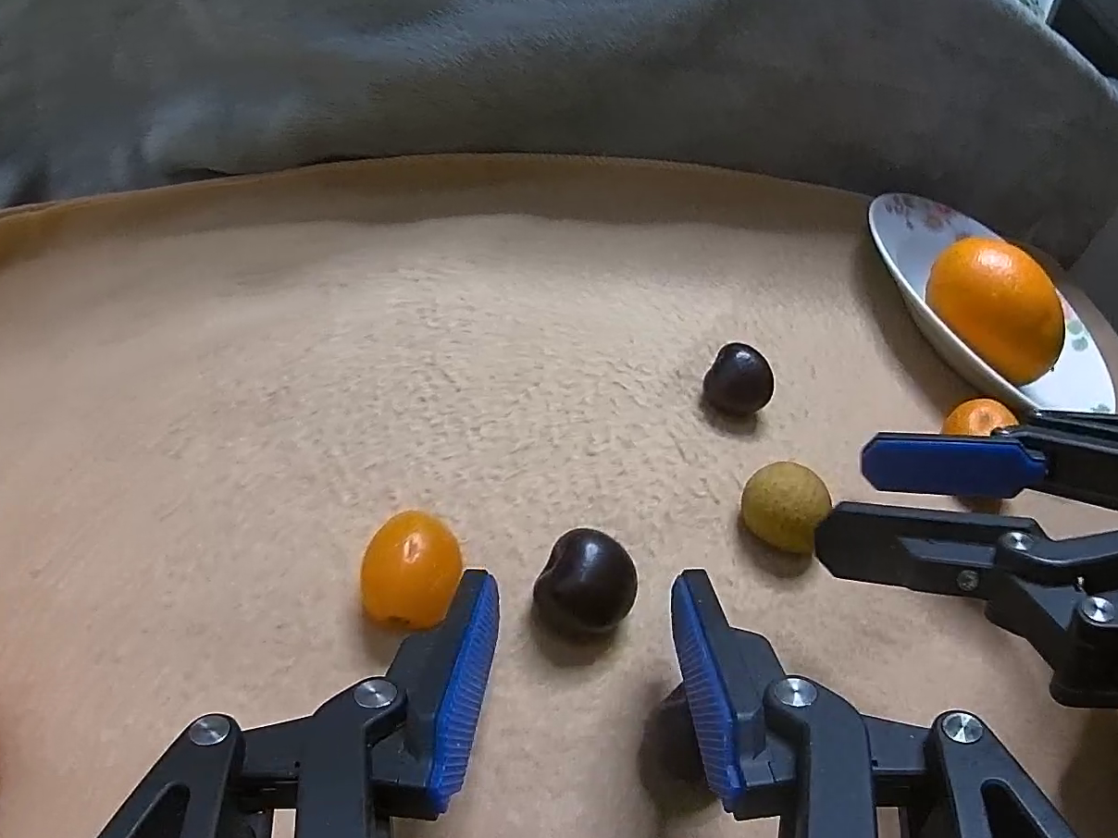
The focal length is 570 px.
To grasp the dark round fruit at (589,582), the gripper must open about 22 mm.
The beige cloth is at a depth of 133 mm.
